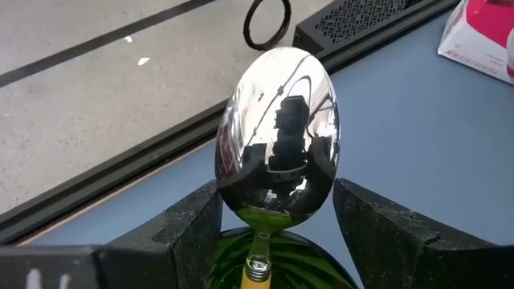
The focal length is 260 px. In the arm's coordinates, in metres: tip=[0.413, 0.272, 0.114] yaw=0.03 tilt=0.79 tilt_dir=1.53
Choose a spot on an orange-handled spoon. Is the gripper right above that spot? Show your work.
Orange-handled spoon: at (276, 144)
Where the gripper would land: (283, 192)
Error right in the picture ~ -0.005 m
Error up in the picture ~ 0.011 m
Picture right, in the arm's axes = (cos(yaw), sin(yaw)) = (cos(0.03), sin(0.03)) = (1.000, 0.030)
Picture up, in the arm's axes = (-sin(yaw), cos(yaw)) = (-0.030, 1.000)
Move = error right * picture right + error up * picture up = -0.005 * (1.000, 0.030) + 0.011 * (-0.030, 1.000) = (-0.005, 0.011) m
Goal = tip + move = (0.413, 0.272) + (-0.005, 0.011) = (0.408, 0.283) m
Length of the move = sqrt((-0.005)**2 + 0.011**2) = 0.012 m
Lined up (within 0.02 m)? 0.012 < 0.02, so yes
